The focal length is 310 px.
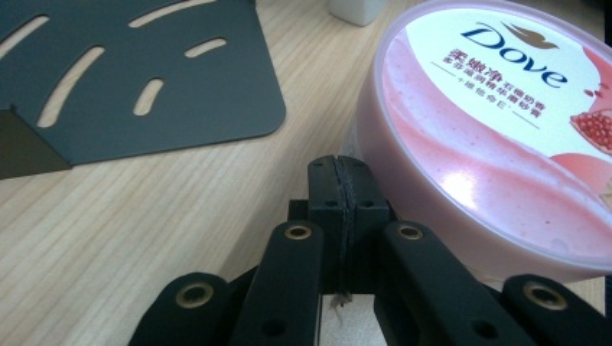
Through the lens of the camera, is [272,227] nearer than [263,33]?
Yes

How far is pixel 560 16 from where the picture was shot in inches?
9.62

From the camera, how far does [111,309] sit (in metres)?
0.114

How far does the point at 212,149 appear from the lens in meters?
0.151

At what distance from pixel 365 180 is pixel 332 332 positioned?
0.065 meters

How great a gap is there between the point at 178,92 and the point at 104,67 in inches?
1.69

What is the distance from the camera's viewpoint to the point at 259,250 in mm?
131

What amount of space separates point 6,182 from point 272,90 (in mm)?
125

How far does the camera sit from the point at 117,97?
0.157m

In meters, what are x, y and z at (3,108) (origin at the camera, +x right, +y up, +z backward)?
(-0.100, 0.021, -0.103)

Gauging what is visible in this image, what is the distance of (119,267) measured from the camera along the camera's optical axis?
12.1 cm

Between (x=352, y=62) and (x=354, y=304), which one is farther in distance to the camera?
(x=352, y=62)

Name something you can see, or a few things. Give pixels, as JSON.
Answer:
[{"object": "jar", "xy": [498, 144]}]

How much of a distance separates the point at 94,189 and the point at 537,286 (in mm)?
155

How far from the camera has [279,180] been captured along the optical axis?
147 millimetres

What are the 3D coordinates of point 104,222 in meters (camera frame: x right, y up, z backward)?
(-0.083, -0.020, -0.128)

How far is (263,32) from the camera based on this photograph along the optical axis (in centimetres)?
19.3

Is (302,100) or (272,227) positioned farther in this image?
(302,100)
